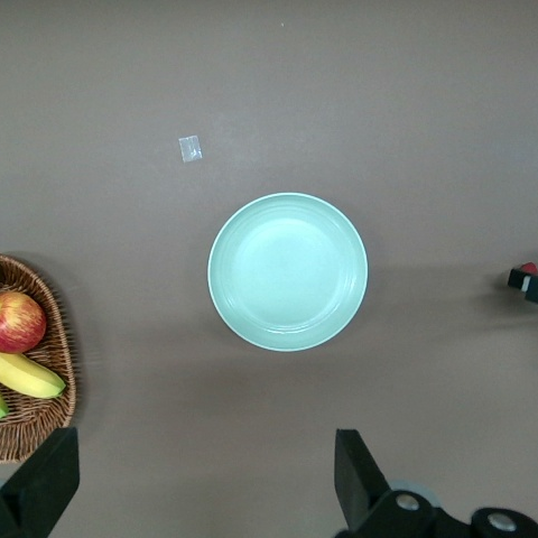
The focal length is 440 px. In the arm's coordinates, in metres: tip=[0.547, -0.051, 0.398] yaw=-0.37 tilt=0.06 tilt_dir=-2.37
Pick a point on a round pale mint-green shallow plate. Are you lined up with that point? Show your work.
Round pale mint-green shallow plate: at (288, 257)
Where the gripper would land: (235, 277)
Error right in the image: about 0.068 m
Error up in the image: about 0.024 m
Image right, in the arm's axes = (cos(yaw), sin(yaw)) = (cos(-0.37), sin(-0.37)) = (0.932, -0.362)
Image up, in the arm's axes = (-sin(yaw), cos(yaw)) = (0.362, 0.932)
Move = error right * image right + error up * image up = 0.068 * (0.932, -0.362) + 0.024 * (0.362, 0.932) = (0.072, -0.002) m
New position = tip + move = (0.547, -0.051) + (0.072, -0.002) = (0.619, -0.053) m
Length of the move = sqrt(0.072^2 + (-0.002)^2) = 0.072 m
Lined up (within 0.02 m)? 0.072 >= 0.02, so no
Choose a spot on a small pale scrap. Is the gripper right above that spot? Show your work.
Small pale scrap: at (191, 150)
Where the gripper would land: (235, 277)
Error right in the image: about -0.054 m
Error up in the image: about 0.160 m
Image right, in the arm's axes = (cos(yaw), sin(yaw)) = (cos(-0.37), sin(-0.37)) = (0.932, -0.362)
Image up, in the arm's axes = (-sin(yaw), cos(yaw)) = (0.362, 0.932)
Move = error right * image right + error up * image up = -0.054 * (0.932, -0.362) + 0.160 * (0.362, 0.932) = (0.008, 0.169) m
New position = tip + move = (0.547, -0.051) + (0.008, 0.169) = (0.555, 0.118) m
Length of the move = sqrt(0.008^2 + 0.169^2) = 0.169 m
Lined up (within 0.02 m)? 0.169 >= 0.02, so no
